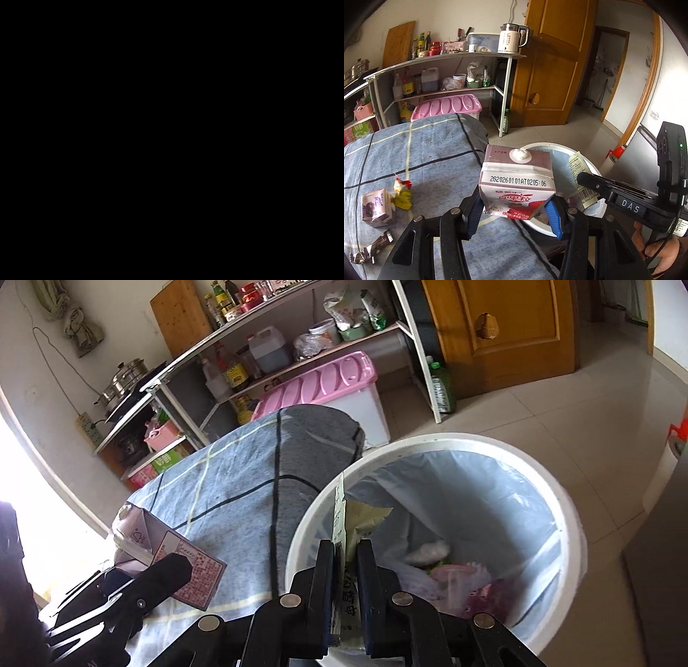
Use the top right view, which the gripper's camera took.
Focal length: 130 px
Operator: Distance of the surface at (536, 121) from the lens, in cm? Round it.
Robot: 140 cm
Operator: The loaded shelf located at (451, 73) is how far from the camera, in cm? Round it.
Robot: 99 cm
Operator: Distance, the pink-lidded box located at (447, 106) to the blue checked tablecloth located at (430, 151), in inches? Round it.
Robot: 29 in
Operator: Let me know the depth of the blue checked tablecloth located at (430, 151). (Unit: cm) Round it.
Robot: 26 cm
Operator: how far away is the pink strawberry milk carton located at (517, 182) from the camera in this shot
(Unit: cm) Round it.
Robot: 8 cm
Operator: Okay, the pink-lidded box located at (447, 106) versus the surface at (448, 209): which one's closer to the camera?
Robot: The surface at (448, 209)
